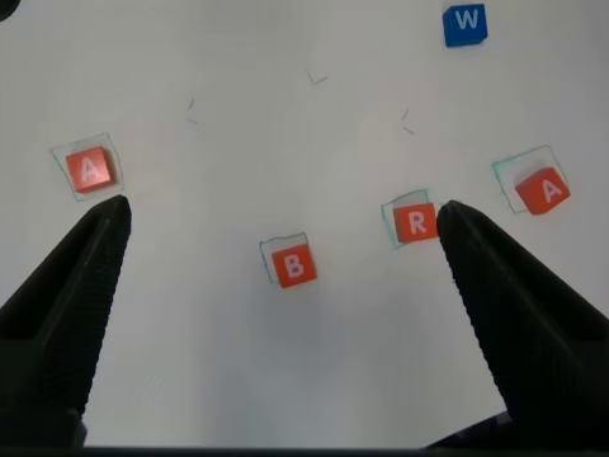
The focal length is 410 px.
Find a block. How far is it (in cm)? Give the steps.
Pixel: (542, 189)
Endpoints: (532, 174), (553, 207)
Span in the image = √((553 − 532)² + (207 − 174)²) = 39 px
Physical span ≈ 3.3 cm
Distance from the camera = focal length × physical span / span in the image = 410 × 3.3 / 39 = 34.7 cm
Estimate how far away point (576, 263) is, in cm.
35.8
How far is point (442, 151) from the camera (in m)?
0.354
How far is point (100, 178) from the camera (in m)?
0.326
